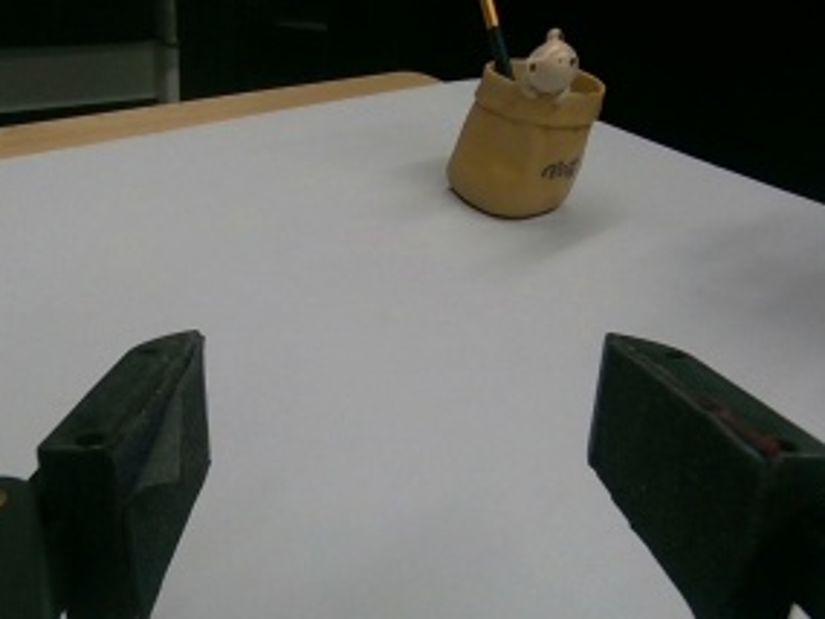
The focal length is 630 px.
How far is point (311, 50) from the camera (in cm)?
158.4
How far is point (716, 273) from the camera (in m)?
0.376
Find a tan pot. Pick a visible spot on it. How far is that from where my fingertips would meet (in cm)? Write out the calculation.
Where the fingertips would meet: pixel (396, 383), depth ~ 11.2 cm
Tan pot: pixel (516, 160), depth ~ 36.6 cm
Forward = object depth - fingertip depth = 36.6 - 11.2 = 25.4 cm
Right of the fingertips ~ 9.5 cm
Down from the fingertips ~ -11.5 cm
Distance = sqrt(forward**2 + right**2 + down**2) = sqrt(25.4**2 + 9.5**2 + (-11.5)**2) = 29.5 cm
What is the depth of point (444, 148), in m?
0.484
